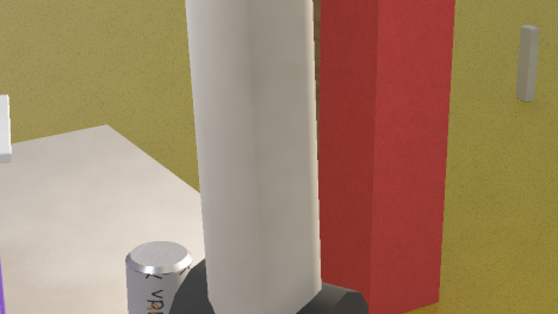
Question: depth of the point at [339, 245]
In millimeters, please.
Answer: Around 2817 millimetres

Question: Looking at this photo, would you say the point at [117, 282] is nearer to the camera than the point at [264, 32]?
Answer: No

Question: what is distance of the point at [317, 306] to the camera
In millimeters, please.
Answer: Around 811 millimetres

